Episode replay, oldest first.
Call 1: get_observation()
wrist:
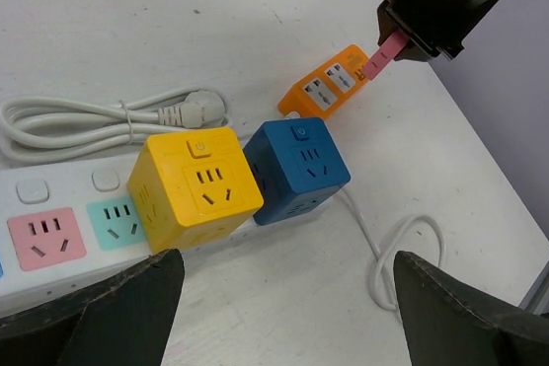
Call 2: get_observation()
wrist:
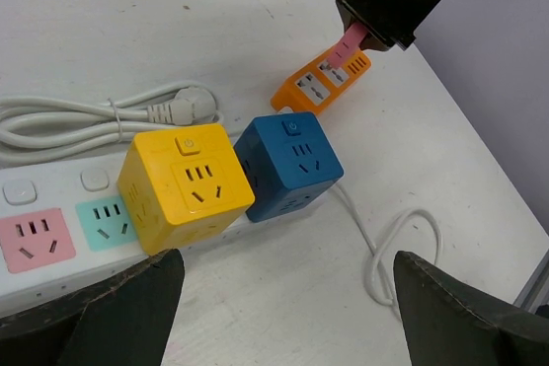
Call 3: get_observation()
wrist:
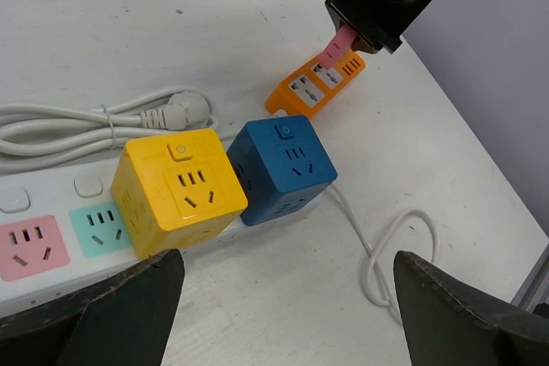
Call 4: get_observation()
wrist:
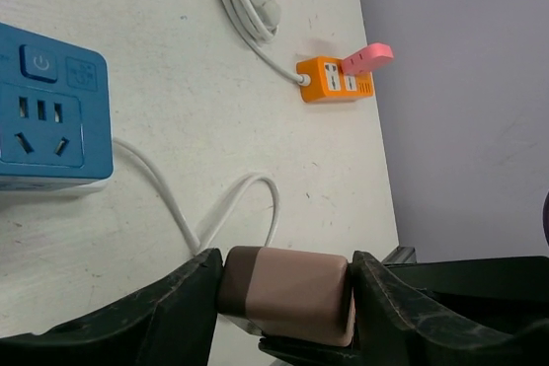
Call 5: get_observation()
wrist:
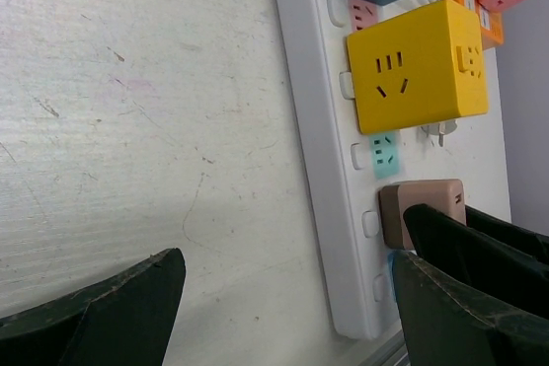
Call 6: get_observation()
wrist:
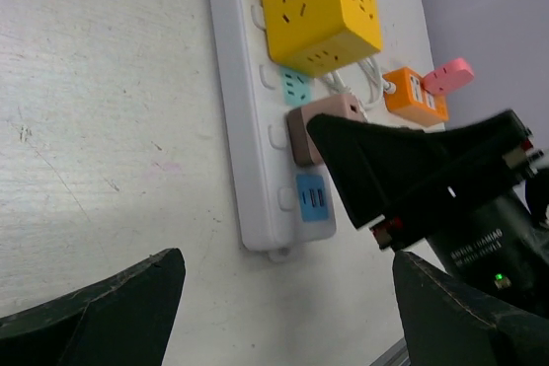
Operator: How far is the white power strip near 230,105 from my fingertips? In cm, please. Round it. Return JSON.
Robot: {"value_cm": 14}
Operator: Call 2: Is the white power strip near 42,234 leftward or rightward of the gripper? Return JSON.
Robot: {"value": "left"}
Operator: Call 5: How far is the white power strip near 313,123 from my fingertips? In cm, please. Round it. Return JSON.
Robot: {"value_cm": 11}
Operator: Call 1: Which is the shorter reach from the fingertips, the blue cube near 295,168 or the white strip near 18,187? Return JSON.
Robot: {"value": "blue cube"}
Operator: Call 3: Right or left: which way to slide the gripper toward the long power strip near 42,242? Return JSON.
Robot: {"value": "left"}
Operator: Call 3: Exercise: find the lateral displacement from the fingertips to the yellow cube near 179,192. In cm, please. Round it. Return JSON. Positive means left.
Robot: {"left_cm": 6}
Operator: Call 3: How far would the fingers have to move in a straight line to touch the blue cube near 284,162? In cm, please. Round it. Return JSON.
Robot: {"value_cm": 13}
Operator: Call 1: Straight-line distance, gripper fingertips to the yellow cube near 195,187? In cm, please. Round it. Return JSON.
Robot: {"value_cm": 10}
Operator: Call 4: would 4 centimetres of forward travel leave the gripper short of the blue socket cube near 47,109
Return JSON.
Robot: {"value": true}
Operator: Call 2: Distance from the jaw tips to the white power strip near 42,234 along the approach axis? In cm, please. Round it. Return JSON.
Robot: {"value_cm": 5}
